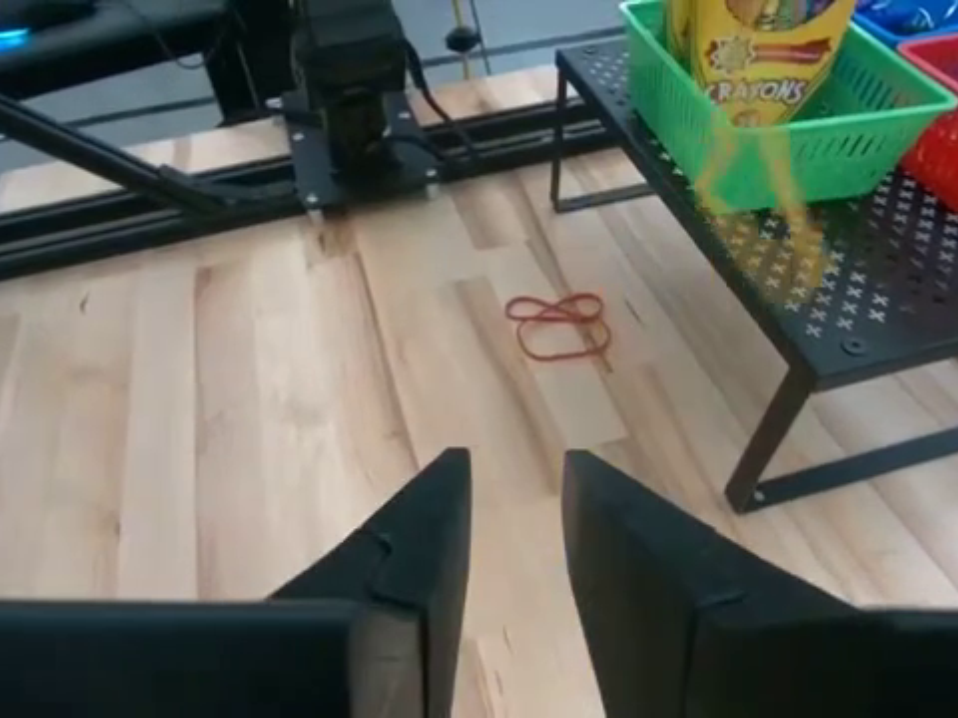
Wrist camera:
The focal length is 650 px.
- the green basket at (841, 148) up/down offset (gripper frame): up 0.045 metres
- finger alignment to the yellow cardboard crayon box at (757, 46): right 0.139 metres; up 0.093 metres
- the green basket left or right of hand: right
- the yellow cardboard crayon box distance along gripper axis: 0.272 metres
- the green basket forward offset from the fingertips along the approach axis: 0.222 metres
